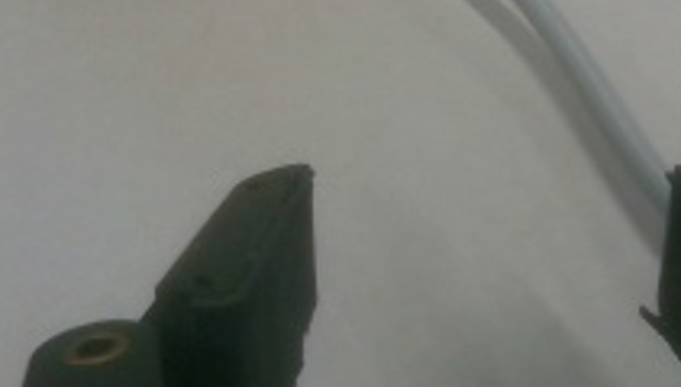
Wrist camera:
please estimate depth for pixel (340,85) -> 19.5 cm
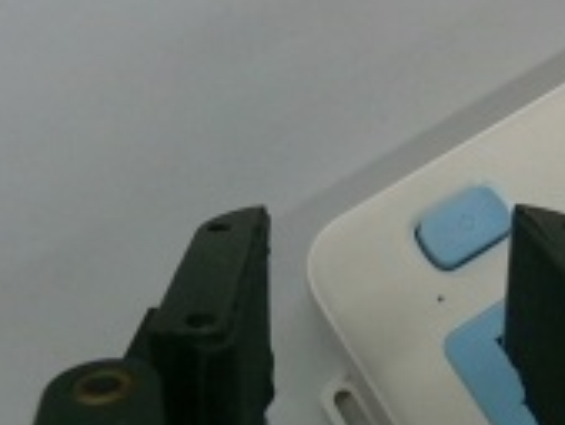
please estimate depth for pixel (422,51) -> 19.0 cm
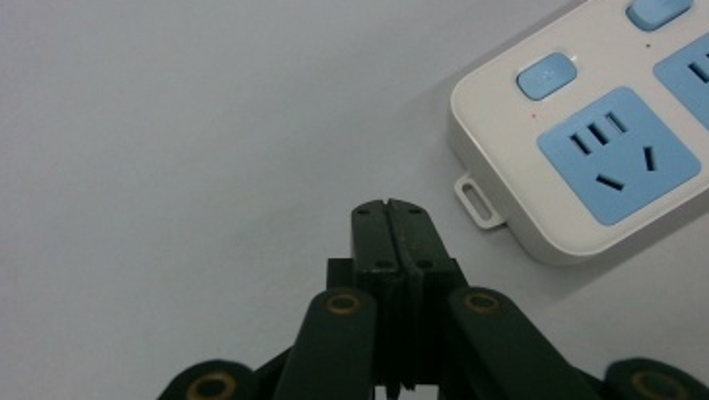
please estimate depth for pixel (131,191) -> 18.9 cm
